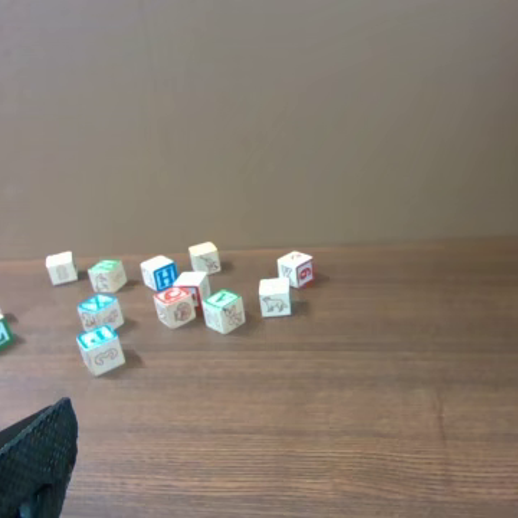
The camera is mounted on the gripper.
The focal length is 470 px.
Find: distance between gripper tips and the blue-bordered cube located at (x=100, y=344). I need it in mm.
364mm
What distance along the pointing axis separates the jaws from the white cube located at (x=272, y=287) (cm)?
34.6cm
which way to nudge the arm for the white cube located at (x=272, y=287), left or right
left
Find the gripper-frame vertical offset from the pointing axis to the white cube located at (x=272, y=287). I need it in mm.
down 152mm
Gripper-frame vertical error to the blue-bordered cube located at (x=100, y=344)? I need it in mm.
down 169mm
